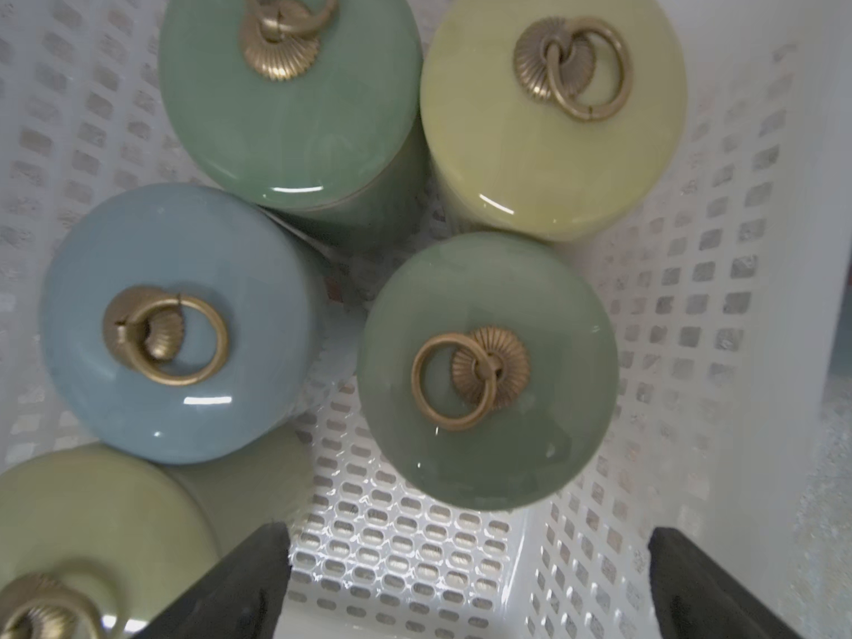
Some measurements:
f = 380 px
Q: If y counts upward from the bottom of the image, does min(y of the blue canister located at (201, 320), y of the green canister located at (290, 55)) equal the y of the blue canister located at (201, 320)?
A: Yes.
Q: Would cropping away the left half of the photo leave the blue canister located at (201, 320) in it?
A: No.
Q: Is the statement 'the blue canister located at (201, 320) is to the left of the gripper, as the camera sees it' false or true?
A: True.
